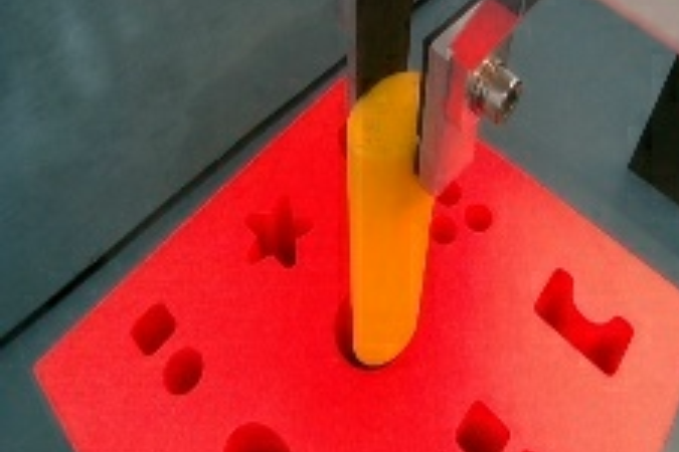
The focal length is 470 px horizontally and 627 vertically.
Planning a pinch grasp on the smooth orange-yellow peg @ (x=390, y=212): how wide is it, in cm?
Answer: 2.7
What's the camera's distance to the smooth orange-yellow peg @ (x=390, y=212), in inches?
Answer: 6.1
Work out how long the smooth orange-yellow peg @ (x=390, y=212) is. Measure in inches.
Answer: 3.9
